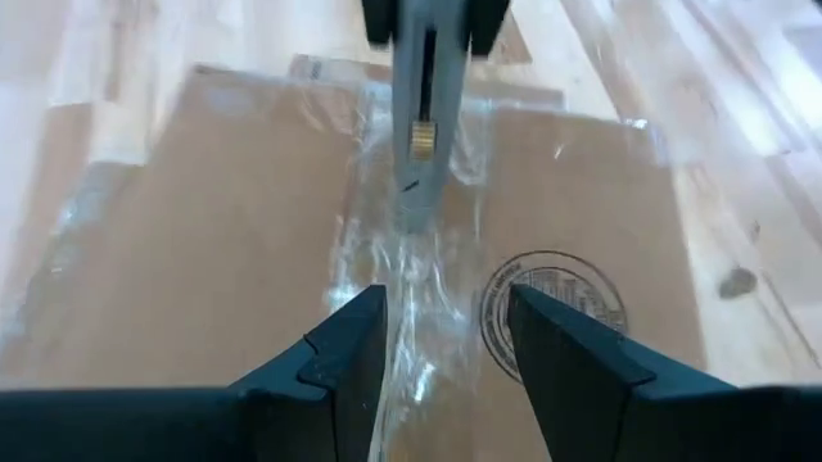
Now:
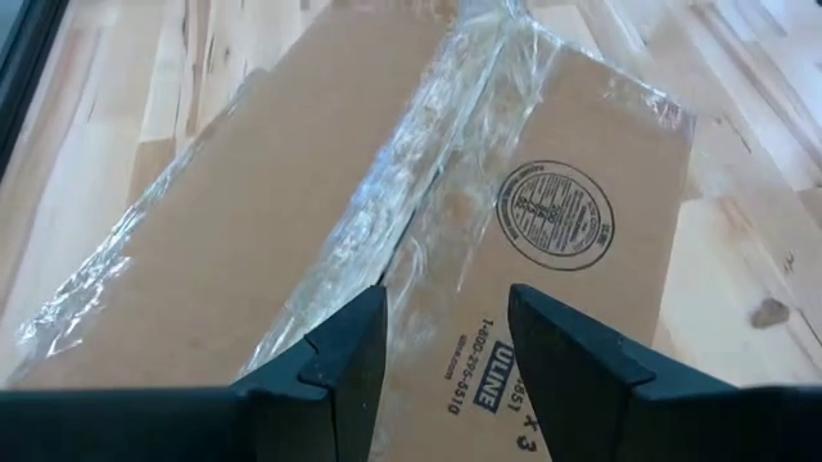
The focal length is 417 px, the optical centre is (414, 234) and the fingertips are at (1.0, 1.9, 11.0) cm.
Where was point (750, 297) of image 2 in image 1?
[719, 267]
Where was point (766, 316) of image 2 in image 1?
[734, 286]
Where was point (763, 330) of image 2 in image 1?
[731, 300]
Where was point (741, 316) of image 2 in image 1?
[710, 286]
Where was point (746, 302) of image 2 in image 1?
[715, 272]
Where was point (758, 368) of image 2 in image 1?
[725, 341]
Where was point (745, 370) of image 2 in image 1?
[712, 342]
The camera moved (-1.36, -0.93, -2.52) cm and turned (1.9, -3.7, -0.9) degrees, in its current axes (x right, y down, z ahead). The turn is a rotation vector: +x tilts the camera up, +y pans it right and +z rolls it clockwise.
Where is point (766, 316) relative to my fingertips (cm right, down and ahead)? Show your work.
Match in image 1: (734, 286)
Lens distortion: small
Corrected for the turn = (734, 286) rotated by (-1.9, 3.7, 0.9) degrees = (780, 309)
Shift in x = 780 - 766 = 14 px
Pixels from centre = 780 - 414 = 366 px
Depth = (focal length * move right - pixels from centre * move ahead) / shift = (417 * (-1.36) - 366 * (-2.52)) / 14 = (-567.12 - (-922.32)) / 14 = 355.2 / 14 = 25.4 cm
Right of the camera ~ 21.7 cm
Down from the camera ~ 5.1 cm
Offset = (right, down, depth) - fingertips = (21.7, 5.1, 25.4) - (1.0, 1.9, 11.0) = (20.7, 3.2, 14.4) cm
Would closing now pinch that exact spot? no
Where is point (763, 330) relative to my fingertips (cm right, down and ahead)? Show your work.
Match in image 1: (731, 300)
Lens distortion: small
Corrected for the turn = (731, 300) rotated by (-1.9, 3.7, 0.9) degrees = (777, 324)
Shift in x = 777 - 763 = 14 px
Pixels from centre = 777 - 414 = 363 px
Depth = (focal length * move right - pixels from centre * move ahead) / shift = (417 * (-1.36) - 363 * (-2.52)) / 14 = (-567.12 - (-914.76)) / 14 = 347.64 / 14 = 24.8 cm
Right of the camera ~ 21.0 cm
Down from the camera ~ 5.8 cm
Offset = (right, down, depth) - fingertips = (21.0, 5.8, 24.8) - (1.0, 1.9, 11.0) = (20.0, 3.9, 13.8) cm
Would closing now pinch that exact spot? no
